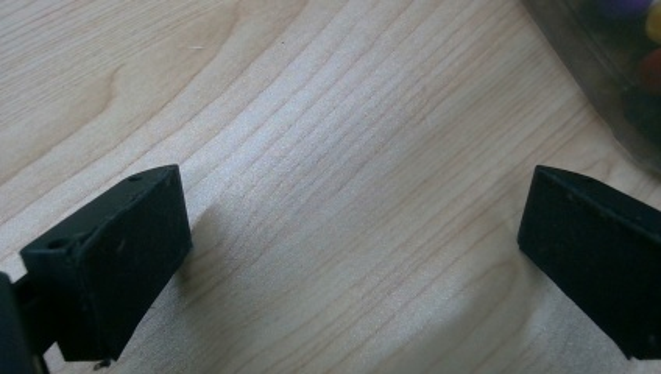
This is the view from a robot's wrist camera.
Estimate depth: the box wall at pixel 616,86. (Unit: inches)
4.5 inches
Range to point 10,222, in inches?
3.9 inches
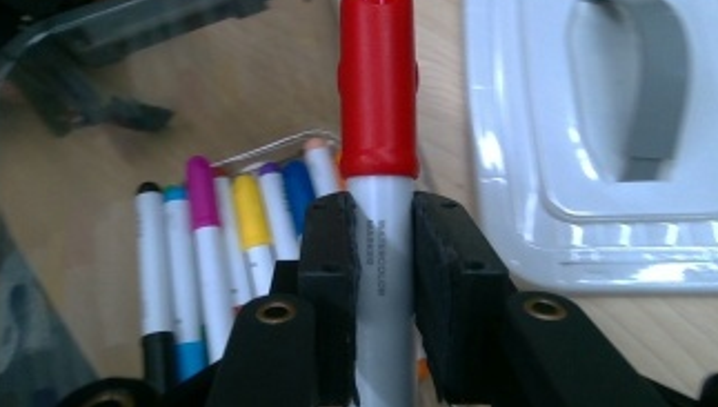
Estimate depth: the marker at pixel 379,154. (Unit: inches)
4.0 inches
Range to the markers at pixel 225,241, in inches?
10.7 inches
